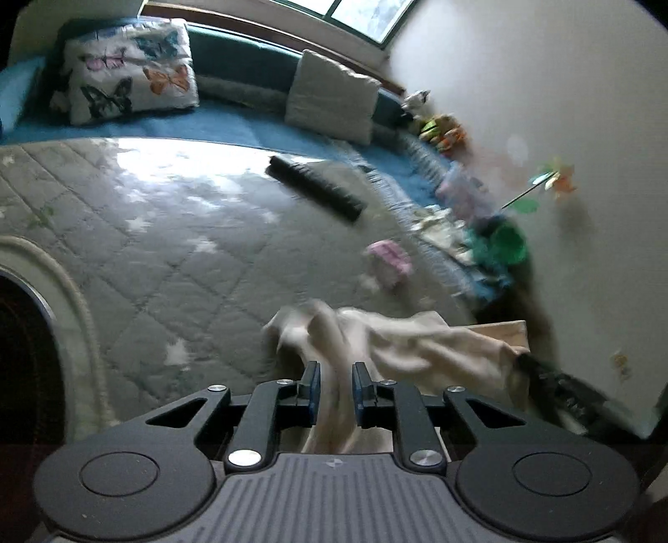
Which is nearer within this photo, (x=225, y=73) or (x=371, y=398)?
(x=371, y=398)

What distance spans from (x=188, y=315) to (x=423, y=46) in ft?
9.164

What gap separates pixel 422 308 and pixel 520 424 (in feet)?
1.085

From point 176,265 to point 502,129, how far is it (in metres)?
2.080

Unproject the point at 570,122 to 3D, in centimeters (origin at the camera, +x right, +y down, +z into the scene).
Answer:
(136.6, -100.2, 121.8)

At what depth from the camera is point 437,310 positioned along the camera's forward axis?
0.410 meters

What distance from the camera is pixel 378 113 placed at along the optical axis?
72.66 inches

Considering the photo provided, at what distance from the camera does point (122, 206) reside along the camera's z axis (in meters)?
0.257

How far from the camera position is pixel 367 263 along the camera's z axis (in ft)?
1.306

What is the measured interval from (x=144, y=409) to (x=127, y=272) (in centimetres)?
12.0

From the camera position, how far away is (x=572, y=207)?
1316 millimetres

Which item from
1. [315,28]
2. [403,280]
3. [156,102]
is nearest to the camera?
[403,280]

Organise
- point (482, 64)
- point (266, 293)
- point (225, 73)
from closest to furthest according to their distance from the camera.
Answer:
point (266, 293)
point (225, 73)
point (482, 64)

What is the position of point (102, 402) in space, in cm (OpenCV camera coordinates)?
(-15.5, 7.2, 15.4)

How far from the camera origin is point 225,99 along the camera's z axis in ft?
4.379

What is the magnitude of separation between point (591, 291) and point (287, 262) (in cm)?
172.2

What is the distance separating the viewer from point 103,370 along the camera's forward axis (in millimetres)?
167

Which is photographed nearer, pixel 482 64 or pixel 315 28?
pixel 482 64

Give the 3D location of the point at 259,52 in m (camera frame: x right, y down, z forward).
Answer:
(-0.404, -1.274, 1.242)

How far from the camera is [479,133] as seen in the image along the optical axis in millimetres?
1720

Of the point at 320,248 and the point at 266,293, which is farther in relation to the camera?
the point at 320,248

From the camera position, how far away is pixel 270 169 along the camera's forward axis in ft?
1.427

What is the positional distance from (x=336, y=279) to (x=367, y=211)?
19.2 centimetres
